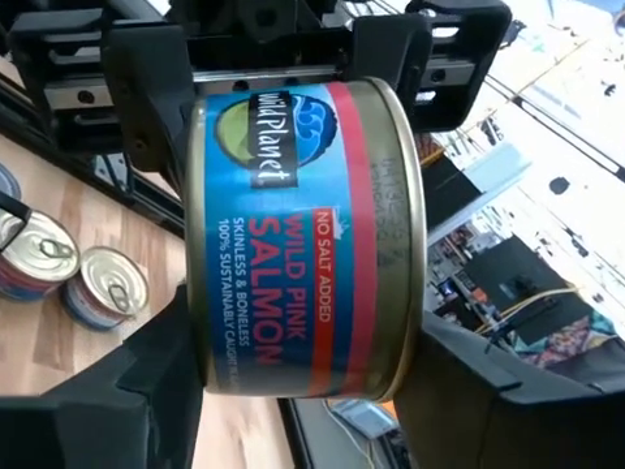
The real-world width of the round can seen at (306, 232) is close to 2 inches.
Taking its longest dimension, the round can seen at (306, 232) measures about 3 inches.
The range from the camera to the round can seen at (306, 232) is 3 inches.
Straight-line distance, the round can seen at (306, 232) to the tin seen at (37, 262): 14 inches.
